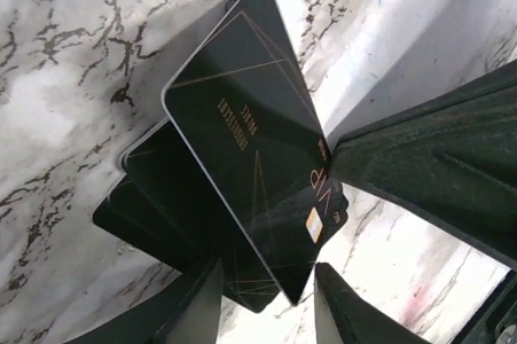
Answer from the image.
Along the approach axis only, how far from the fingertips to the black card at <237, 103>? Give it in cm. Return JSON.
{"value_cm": 2.1}
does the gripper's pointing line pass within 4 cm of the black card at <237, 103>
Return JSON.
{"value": false}
